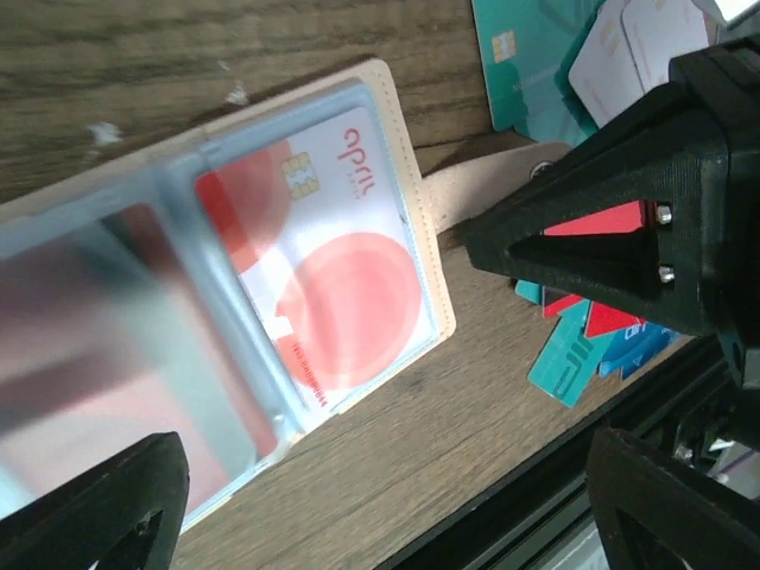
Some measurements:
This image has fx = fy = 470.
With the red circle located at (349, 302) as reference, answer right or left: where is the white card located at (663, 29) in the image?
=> right
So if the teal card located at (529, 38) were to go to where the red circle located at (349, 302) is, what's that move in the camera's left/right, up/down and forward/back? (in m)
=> left by 0.064 m, down by 0.096 m, back by 0.019 m
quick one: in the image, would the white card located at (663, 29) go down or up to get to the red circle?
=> down
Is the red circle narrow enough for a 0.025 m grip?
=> no
